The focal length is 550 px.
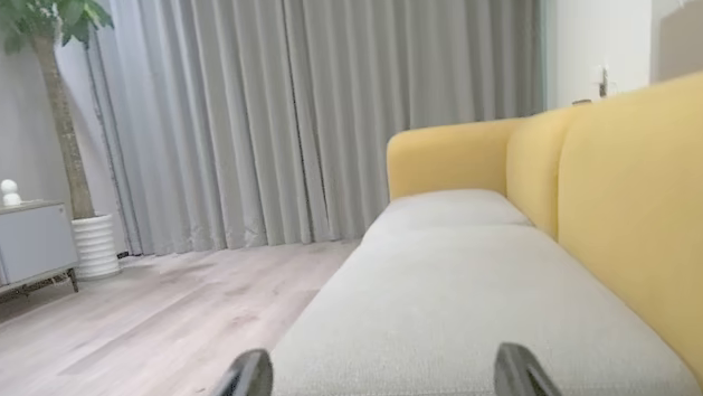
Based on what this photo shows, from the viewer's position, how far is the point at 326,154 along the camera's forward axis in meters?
3.832

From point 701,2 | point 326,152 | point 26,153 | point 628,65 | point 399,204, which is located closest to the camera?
point 701,2

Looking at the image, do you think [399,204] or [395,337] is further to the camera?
[399,204]

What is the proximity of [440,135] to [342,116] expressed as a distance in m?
1.060

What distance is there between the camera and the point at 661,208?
789 mm

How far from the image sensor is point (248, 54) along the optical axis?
12.641 feet

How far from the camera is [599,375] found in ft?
1.912

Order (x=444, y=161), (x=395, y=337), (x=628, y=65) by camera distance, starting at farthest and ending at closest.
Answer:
(x=444, y=161) → (x=628, y=65) → (x=395, y=337)

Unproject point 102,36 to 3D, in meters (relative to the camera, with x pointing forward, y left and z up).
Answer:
(3.977, 1.626, 1.027)

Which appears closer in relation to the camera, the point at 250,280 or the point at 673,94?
the point at 673,94

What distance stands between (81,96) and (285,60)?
1.360 meters

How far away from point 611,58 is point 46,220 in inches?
104.24

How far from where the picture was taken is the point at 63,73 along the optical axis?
375.3 cm

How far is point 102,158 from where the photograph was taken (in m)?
3.973

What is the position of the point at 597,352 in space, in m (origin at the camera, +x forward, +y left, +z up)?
(0.623, -0.293, -0.180)

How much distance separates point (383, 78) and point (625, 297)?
9.795 ft

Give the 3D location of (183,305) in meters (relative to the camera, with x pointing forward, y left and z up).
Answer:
(2.470, 0.753, -0.482)

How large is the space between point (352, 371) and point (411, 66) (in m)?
3.249

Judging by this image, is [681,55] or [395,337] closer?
[395,337]

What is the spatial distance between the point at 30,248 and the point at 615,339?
2.780 meters

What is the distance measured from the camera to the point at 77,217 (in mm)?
3350

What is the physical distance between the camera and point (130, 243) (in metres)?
4.073

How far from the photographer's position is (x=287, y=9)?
149.39 inches
